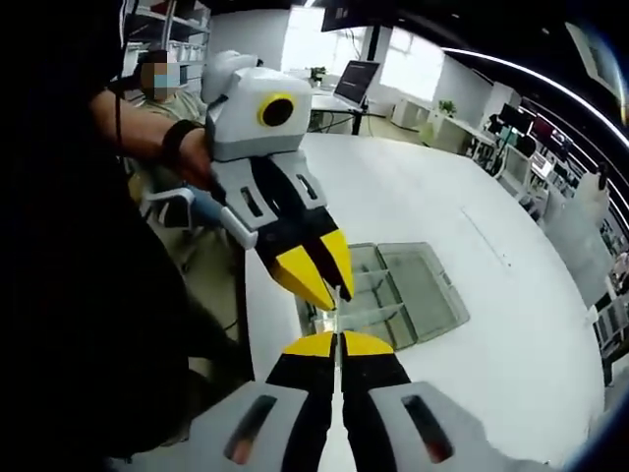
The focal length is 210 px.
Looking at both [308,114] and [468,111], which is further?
[468,111]

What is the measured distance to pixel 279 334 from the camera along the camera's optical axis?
24.0cm

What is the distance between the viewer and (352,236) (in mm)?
384

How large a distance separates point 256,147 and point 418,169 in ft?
2.226

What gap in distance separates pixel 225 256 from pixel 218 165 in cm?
120.1

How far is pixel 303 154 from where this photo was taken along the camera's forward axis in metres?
0.175

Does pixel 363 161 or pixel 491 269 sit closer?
pixel 491 269

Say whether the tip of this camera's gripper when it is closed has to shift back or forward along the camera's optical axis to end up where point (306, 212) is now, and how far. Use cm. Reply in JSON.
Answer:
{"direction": "forward", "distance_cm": 2.1}

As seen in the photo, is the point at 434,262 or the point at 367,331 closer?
the point at 367,331

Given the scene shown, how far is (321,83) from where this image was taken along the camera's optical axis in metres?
2.412

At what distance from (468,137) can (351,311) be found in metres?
4.994

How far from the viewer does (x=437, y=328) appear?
0.242 m

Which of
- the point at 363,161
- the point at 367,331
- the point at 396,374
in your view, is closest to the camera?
the point at 396,374

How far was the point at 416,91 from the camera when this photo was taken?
3934 millimetres

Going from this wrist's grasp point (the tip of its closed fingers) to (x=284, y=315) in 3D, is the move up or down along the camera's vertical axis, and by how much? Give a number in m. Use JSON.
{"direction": "down", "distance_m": 0.046}

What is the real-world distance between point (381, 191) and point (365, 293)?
0.307 metres

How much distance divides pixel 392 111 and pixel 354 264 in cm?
535.9

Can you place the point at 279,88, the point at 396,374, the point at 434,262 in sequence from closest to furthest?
the point at 396,374 → the point at 279,88 → the point at 434,262

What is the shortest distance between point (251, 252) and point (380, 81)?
17.291ft

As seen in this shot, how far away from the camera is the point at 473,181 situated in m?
0.747

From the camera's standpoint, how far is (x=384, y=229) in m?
0.412

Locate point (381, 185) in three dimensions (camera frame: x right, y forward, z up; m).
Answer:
(0.140, 0.537, 0.146)

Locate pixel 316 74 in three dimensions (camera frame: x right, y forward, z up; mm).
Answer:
(-187, 2270, 2356)

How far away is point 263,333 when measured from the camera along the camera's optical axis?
0.780 ft

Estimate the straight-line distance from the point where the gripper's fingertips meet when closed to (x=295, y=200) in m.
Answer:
0.097

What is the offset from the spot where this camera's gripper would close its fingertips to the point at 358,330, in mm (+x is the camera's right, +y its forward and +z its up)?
(27, 132, -68)

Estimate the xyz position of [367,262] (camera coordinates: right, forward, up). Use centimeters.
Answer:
(5.9, 32.5, -3.6)
